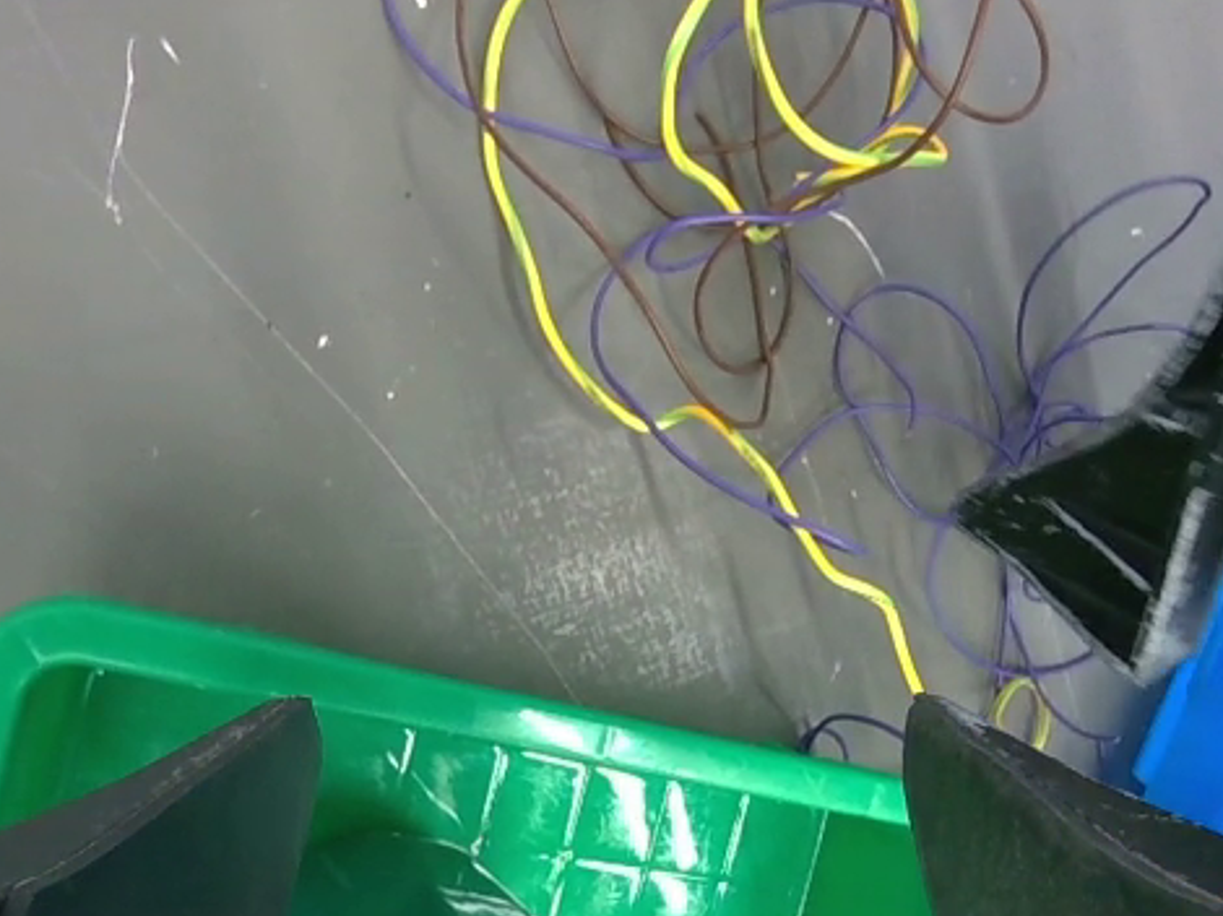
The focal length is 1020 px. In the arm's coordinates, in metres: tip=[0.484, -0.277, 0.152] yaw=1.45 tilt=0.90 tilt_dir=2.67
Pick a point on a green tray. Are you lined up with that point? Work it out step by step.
Green tray: pixel (396, 683)
Spot straight below the gripper: (478, 673)
Offset right in the picture ≈ -0.017 m
Offset up in the picture ≈ -0.001 m
Picture right, in the arm's axes = (cos(yaw), sin(yaw)) = (cos(1.45), sin(1.45)) = (0.121, 0.993)
Picture up, in the arm's axes = (-sin(yaw), cos(yaw)) = (-0.993, 0.121)
Move = offset right × picture right + offset up × picture up = -0.017 × (0.121, 0.993) + (-0.001) × (-0.993, 0.121) = (-0.001, -0.017) m
Target = tip + move = (0.484, -0.277) + (-0.001, -0.017) = (0.483, -0.294) m
Length of the move = √((-0.001)² + (-0.017)²) = 0.017 m
Lined up (within 0.02 m)? 0.017 < 0.02, so yes
